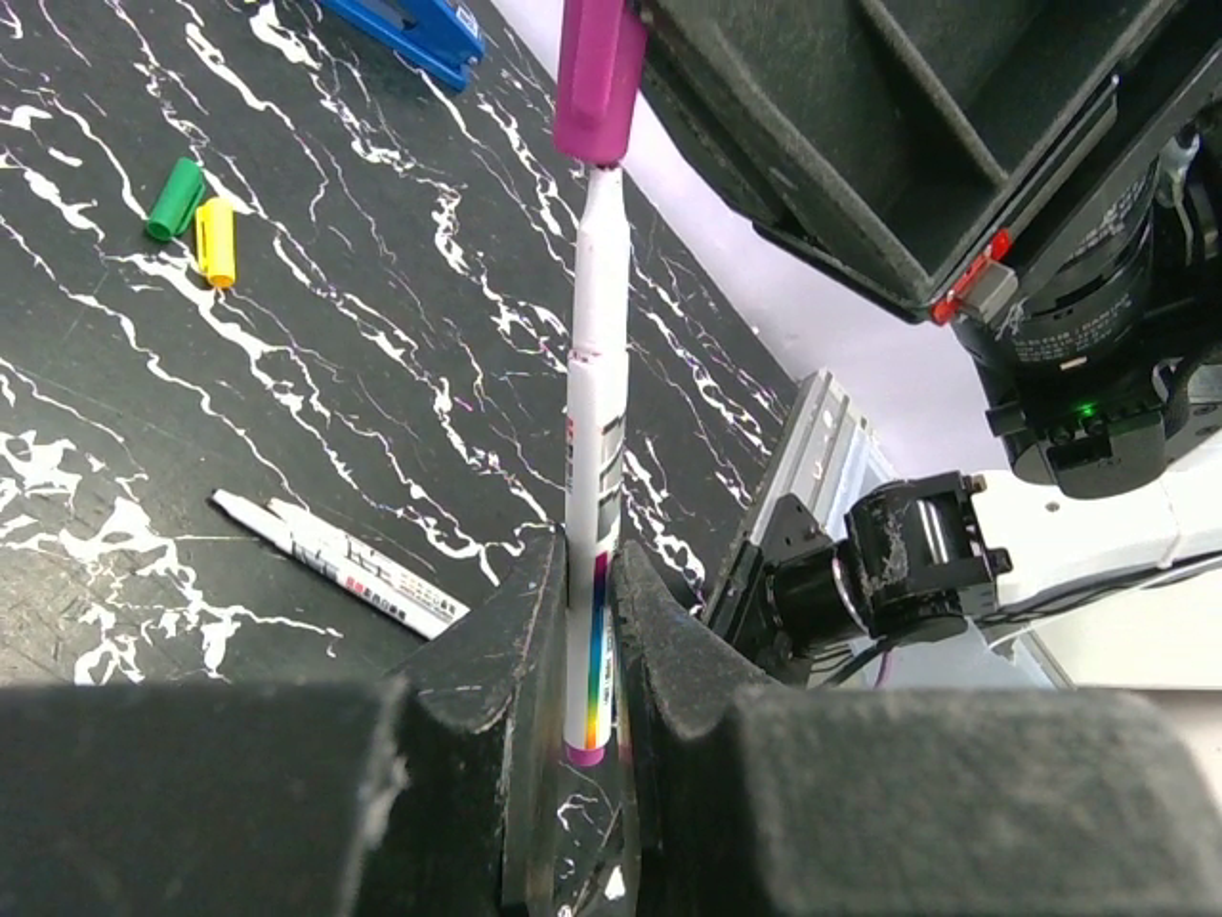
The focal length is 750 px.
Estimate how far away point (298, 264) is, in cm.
36.4
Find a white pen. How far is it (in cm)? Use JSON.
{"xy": [604, 243], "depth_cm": 11.0}
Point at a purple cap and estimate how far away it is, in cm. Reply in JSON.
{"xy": [604, 37], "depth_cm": 9.3}
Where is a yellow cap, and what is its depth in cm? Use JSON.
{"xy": [214, 218], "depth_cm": 33.1}
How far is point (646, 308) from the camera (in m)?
0.560
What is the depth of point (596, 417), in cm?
12.2
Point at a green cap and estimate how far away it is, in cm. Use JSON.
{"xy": [180, 199], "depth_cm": 32.3}
